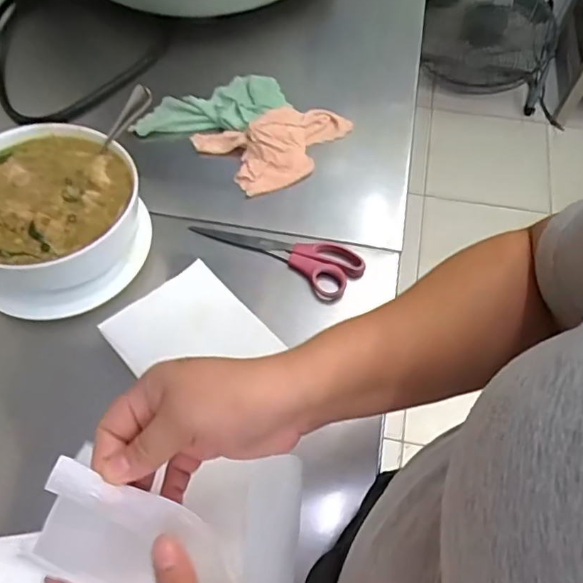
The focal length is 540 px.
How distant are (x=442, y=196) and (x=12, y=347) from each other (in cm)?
140.9

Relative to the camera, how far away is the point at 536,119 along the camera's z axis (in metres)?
1.880

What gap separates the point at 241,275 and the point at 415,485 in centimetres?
33.3

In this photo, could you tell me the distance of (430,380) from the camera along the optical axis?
33.4cm

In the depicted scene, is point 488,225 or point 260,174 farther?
point 488,225

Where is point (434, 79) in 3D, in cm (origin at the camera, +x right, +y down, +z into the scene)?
(50.4, -74.4, 189.9)

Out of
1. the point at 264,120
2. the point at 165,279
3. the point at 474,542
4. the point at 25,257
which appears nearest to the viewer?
the point at 474,542

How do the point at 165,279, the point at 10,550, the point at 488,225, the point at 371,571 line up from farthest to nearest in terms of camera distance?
the point at 488,225 > the point at 165,279 > the point at 10,550 > the point at 371,571

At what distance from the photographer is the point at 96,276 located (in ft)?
1.863

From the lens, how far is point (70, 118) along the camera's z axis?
0.678 m

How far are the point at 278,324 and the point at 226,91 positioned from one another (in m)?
0.331

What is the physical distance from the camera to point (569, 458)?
0.558 ft

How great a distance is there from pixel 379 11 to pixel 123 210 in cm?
50.5

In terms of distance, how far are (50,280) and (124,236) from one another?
0.088 m

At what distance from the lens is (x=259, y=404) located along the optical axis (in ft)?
0.941

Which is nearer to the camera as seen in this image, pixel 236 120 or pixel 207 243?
pixel 207 243

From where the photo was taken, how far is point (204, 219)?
2.042 feet

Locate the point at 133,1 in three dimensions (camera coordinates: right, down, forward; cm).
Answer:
(-21.4, -39.2, 74.1)

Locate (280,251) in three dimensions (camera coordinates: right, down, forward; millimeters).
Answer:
(-12, -44, 603)

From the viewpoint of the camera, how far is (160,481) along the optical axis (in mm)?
328

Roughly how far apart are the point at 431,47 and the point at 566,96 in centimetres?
47.9

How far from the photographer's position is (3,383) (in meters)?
0.547

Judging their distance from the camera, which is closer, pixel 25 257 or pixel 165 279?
pixel 25 257
